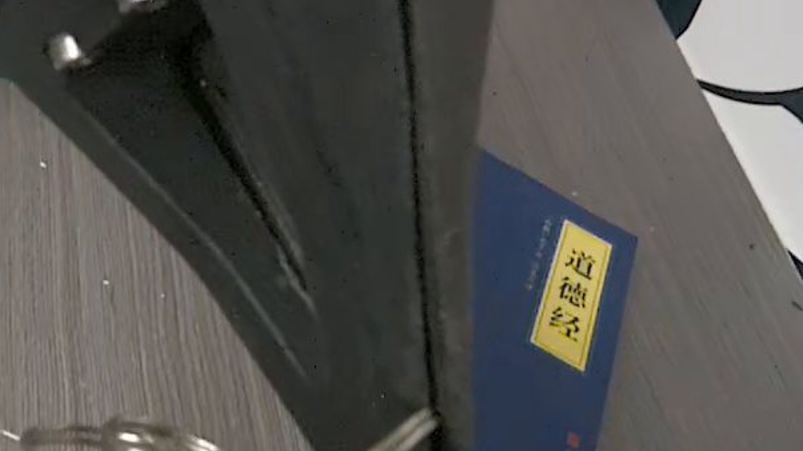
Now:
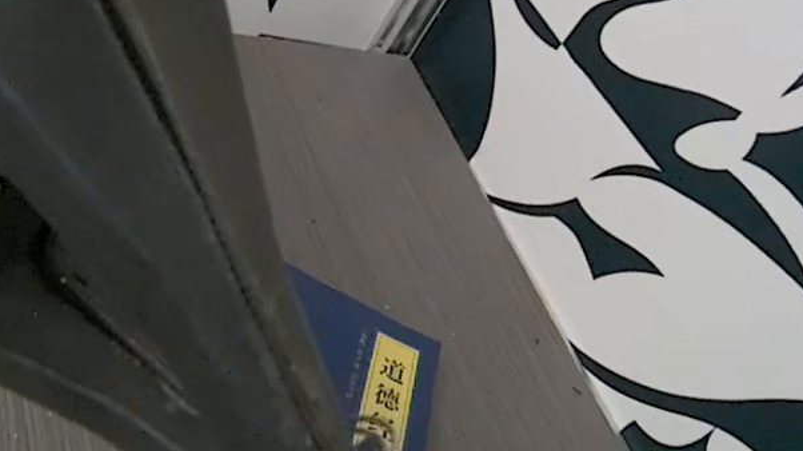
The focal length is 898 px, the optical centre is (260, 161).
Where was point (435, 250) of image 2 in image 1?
[633, 135]
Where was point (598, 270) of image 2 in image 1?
out of view
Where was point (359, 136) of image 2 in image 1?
[549, 4]
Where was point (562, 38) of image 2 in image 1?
out of view
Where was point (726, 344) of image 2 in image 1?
out of view
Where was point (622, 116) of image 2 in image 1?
out of view
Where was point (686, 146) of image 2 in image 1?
out of view
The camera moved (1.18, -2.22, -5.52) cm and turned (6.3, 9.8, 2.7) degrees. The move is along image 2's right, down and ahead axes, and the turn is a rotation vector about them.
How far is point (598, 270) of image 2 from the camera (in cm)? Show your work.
Match in image 1: out of view, so can't triangulate
Depth: about 72.3 cm
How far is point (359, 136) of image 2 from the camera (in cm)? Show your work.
Match in image 1: (549, 4)
Lens distortion: small, but non-square pixels can throw off triangulation
Depth: about 76.6 cm
